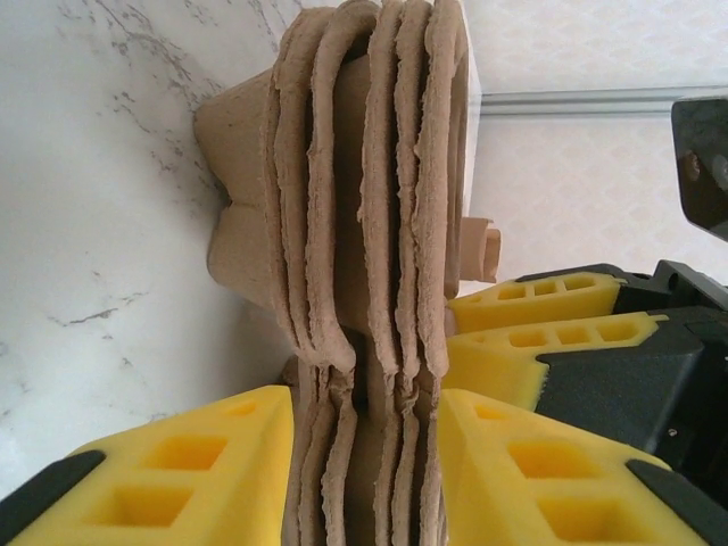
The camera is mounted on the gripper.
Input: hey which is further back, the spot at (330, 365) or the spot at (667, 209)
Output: the spot at (667, 209)
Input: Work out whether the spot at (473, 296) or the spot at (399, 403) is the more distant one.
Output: the spot at (473, 296)
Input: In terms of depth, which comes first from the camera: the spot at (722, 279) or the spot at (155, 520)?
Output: the spot at (155, 520)
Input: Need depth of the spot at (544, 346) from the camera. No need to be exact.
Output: 12 centimetres
